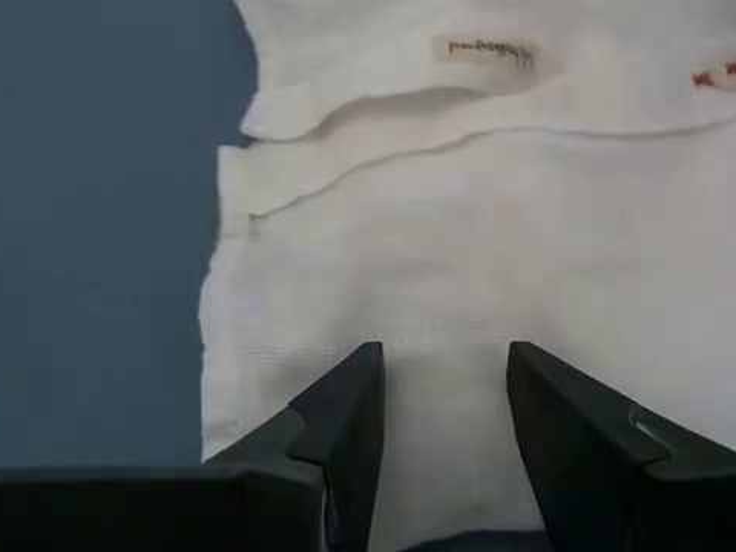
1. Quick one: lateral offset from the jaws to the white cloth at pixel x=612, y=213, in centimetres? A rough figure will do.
5 centimetres right
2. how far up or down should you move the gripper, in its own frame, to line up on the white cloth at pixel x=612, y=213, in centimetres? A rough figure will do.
3 centimetres up
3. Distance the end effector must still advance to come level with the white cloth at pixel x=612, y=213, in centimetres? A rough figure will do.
4 centimetres
